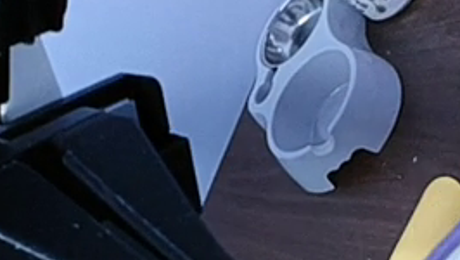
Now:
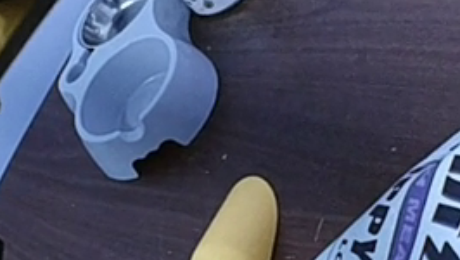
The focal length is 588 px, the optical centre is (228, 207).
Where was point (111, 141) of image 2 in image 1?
[304, 156]
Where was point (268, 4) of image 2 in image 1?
[439, 0]
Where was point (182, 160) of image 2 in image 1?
[375, 168]
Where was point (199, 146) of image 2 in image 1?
[390, 152]
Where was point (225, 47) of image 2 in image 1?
[404, 50]
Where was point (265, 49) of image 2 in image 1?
[442, 46]
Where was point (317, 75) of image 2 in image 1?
out of view
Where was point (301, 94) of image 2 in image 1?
out of view
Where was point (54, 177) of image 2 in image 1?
[254, 196]
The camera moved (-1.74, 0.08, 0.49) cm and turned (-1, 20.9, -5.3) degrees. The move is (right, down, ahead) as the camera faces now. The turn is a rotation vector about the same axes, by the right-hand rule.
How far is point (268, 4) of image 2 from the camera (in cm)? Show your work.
Match in image 1: (439, 0)
Lens distortion: too large to triangulate
Depth ≈ 59.6 cm
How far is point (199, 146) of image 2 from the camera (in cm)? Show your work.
Match in image 1: (390, 152)
Lens distortion: too large to triangulate
Depth ≈ 55.3 cm
